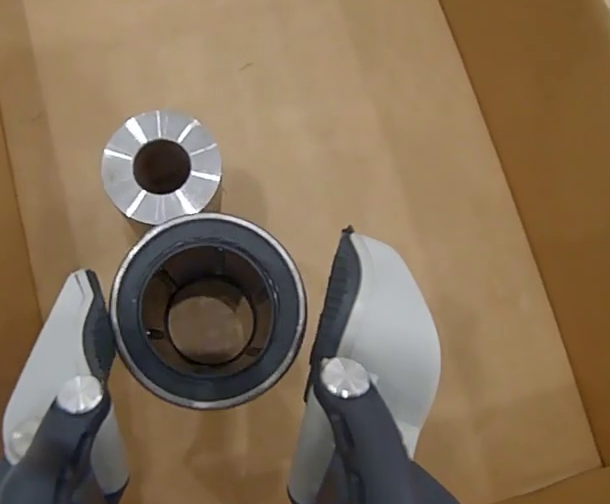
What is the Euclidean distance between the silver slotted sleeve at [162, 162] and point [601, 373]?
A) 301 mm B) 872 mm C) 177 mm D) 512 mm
C

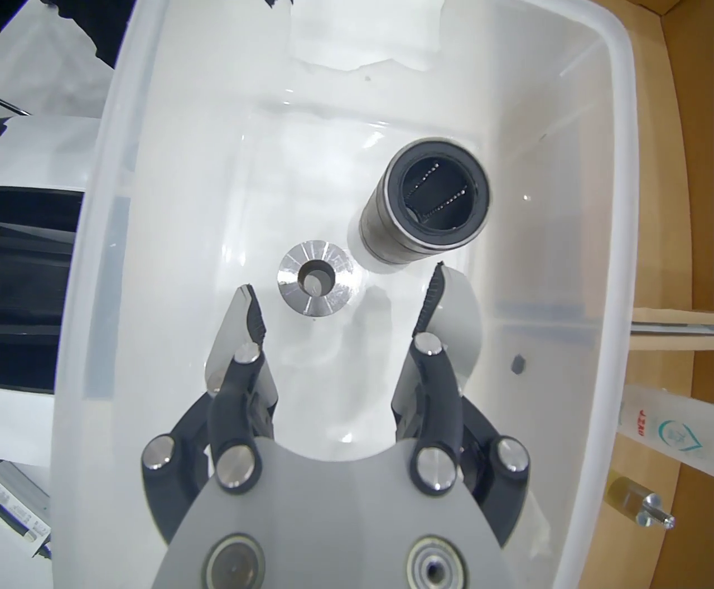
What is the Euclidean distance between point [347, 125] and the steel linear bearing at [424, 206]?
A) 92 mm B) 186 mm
A

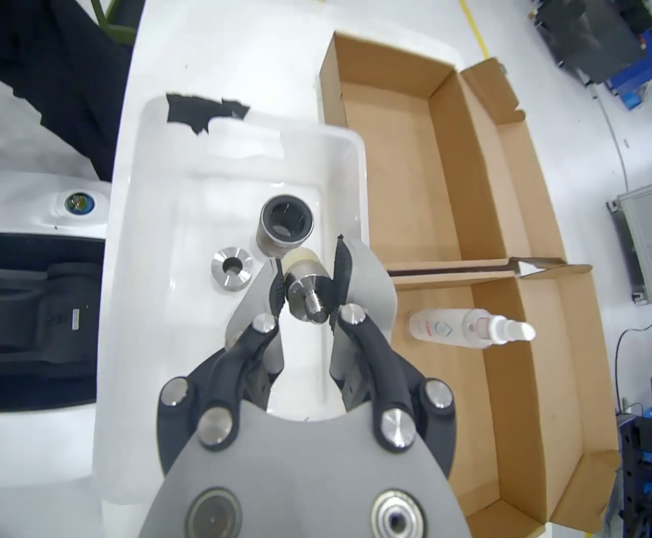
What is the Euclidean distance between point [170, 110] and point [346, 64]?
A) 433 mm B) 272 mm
B

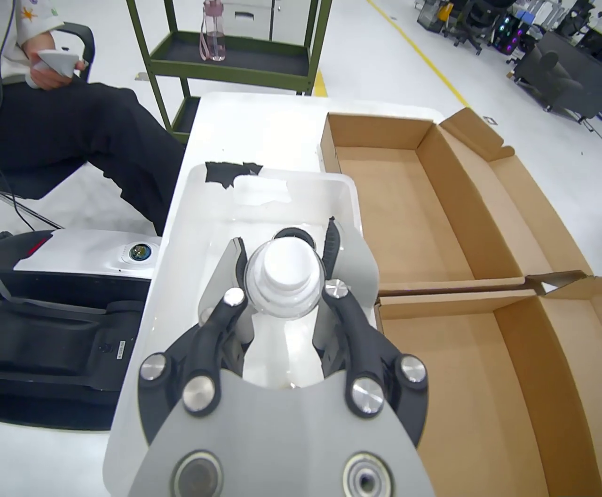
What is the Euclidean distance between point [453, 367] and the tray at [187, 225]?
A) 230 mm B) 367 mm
B

